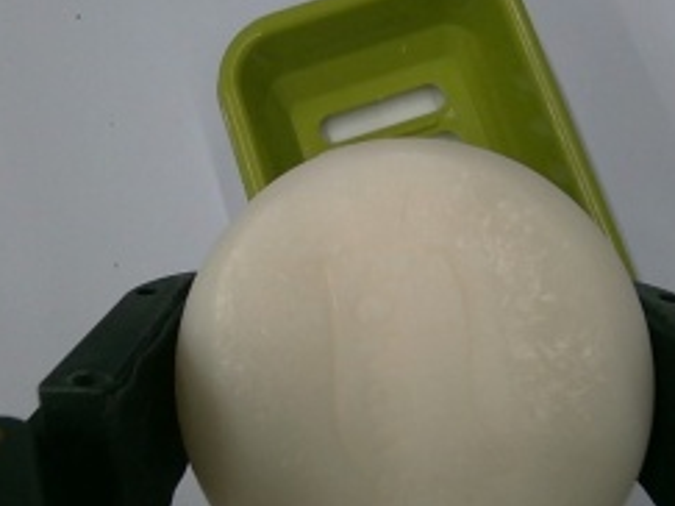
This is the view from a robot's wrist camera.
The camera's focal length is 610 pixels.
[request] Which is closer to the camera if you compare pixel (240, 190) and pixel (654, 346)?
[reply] pixel (654, 346)
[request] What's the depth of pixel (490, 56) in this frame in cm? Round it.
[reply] roughly 19 centimetres
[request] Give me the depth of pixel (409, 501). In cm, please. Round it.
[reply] roughly 7 centimetres
